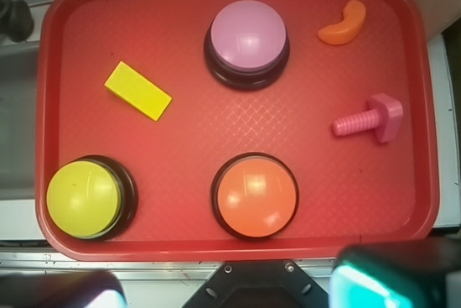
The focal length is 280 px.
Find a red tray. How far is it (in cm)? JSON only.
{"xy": [367, 190], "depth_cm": 28.7}
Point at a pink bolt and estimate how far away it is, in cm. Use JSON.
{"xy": [385, 114], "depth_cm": 25.2}
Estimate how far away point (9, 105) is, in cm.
28.7
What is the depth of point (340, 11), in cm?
29.4
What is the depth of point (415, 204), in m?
0.29
